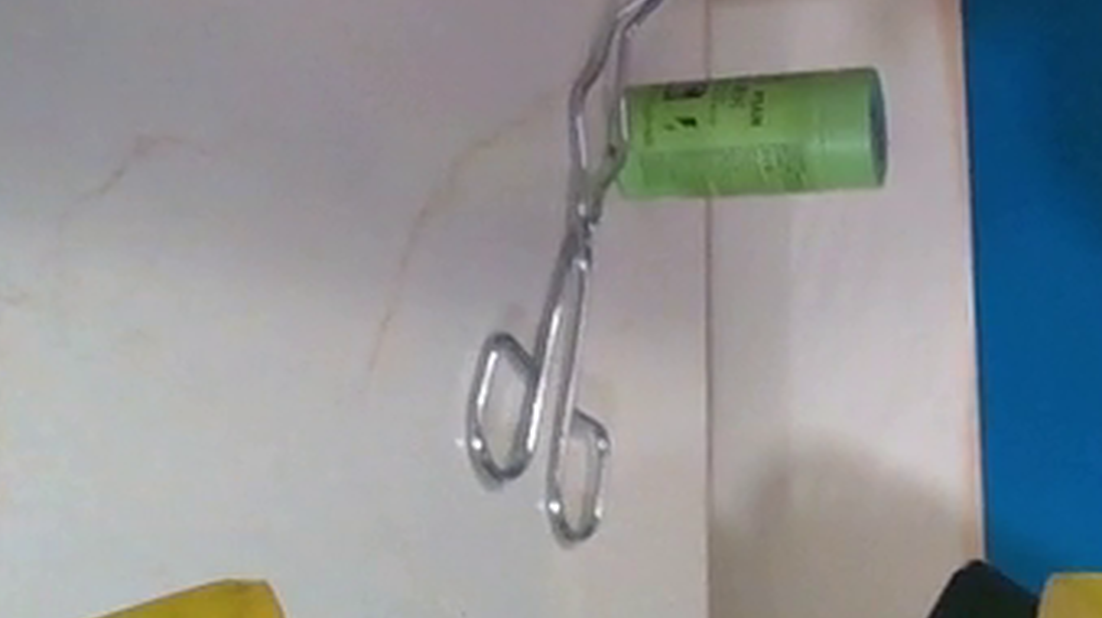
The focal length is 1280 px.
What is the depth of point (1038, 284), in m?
0.679
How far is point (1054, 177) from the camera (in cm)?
68.7
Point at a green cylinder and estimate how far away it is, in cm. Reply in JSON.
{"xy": [791, 134], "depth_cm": 50.7}
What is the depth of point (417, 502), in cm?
36.6
